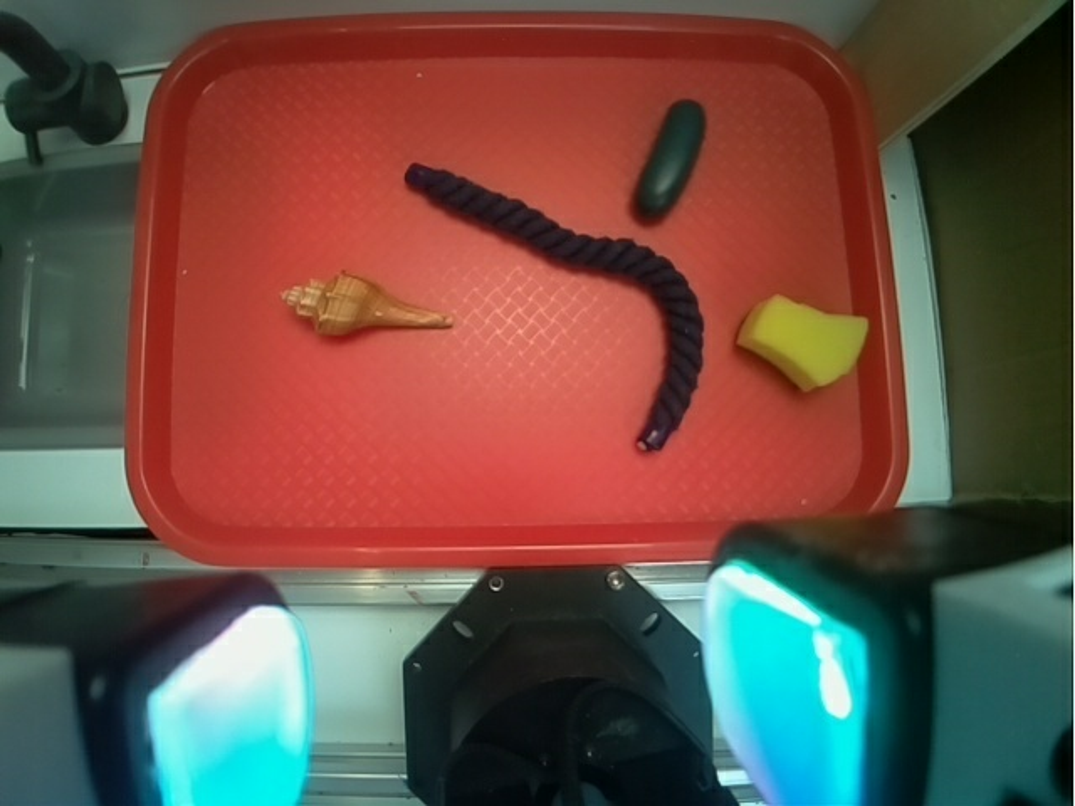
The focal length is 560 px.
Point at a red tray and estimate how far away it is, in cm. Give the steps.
Position in the image: (504, 521)
Opposite edges: (133, 291), (894, 291)
Span in the image = 894 - 133 = 761 px
Actual span ~ 40.7 cm
Distance from the camera = focal length * actual span / span in the image = 560 * 40.7 / 761 = 30.0 cm
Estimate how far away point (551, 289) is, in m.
0.30
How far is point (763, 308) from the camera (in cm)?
28.7
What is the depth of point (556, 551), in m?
0.27
